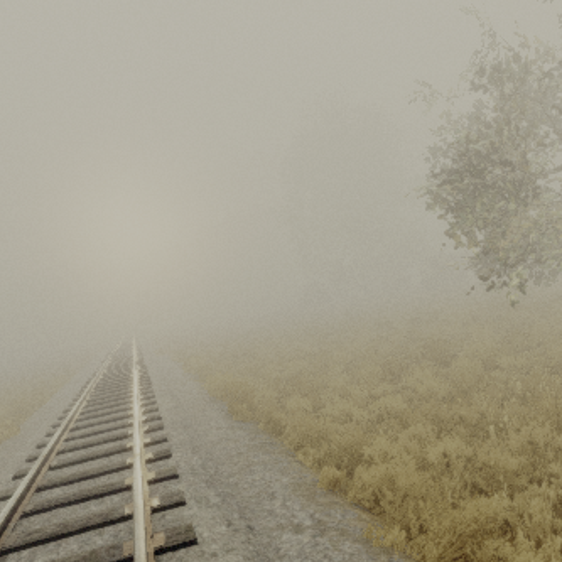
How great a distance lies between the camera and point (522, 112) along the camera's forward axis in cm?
1259

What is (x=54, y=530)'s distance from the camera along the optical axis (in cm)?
534

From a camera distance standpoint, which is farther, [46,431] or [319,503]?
[46,431]

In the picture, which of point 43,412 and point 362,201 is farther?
point 362,201

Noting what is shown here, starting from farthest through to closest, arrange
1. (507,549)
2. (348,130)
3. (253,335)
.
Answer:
(348,130), (253,335), (507,549)

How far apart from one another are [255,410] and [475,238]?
20.5ft

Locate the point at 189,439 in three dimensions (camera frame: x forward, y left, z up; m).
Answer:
(8.76, 1.55, -2.70)

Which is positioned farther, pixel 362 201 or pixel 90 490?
pixel 362 201

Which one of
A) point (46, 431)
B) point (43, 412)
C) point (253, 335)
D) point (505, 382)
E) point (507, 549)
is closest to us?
point (507, 549)

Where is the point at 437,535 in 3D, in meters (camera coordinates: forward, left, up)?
(4.21, -1.31, -2.12)

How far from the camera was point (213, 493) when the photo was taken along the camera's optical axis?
589 centimetres

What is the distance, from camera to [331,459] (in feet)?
24.7

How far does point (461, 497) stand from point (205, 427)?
17.6ft

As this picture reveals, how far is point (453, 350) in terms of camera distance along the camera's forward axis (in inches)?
602

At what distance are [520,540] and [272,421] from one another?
231 inches

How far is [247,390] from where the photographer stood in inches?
437

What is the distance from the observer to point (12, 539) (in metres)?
5.29

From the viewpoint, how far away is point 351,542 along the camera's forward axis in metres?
4.45

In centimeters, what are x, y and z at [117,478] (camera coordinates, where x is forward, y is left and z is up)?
(709, 229, -276)

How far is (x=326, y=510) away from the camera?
526 centimetres

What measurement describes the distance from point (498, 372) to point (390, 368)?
2.59 metres
